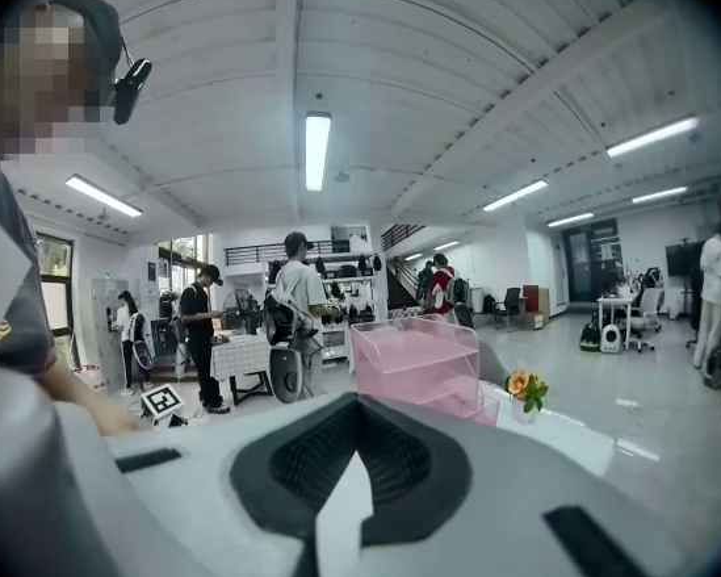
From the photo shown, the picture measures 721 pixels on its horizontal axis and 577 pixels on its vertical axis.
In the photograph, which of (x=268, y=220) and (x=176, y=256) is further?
(x=176, y=256)

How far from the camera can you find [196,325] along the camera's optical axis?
1.793 m

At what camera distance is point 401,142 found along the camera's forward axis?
205.6 cm

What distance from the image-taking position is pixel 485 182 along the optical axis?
9.474 ft

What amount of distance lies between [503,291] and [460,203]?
102.05 inches

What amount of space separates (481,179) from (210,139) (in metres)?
3.795

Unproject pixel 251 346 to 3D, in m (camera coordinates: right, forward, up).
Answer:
(-1.200, 1.975, -0.627)

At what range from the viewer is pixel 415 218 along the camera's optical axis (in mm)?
4172

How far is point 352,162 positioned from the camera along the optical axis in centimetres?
240.2

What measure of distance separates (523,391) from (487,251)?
548.5 centimetres

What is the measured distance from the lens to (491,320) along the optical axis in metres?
4.846

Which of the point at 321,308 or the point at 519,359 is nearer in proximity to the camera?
the point at 321,308

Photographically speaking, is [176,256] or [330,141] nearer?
[330,141]

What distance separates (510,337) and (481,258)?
2.440m

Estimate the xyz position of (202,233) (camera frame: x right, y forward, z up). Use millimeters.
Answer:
(-3094, 3268, 1124)

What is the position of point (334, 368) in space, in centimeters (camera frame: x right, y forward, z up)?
(-42.2, 301.7, -128.0)

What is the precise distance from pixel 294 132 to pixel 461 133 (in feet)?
5.940

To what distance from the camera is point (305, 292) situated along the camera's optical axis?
4.874ft

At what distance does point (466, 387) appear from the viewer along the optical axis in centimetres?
37.8

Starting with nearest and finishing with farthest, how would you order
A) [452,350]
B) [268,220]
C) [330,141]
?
1. [452,350]
2. [330,141]
3. [268,220]

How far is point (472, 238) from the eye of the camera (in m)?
5.156

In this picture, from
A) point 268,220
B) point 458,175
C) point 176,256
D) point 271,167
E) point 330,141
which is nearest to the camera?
point 330,141

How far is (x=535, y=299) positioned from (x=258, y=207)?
614.0cm
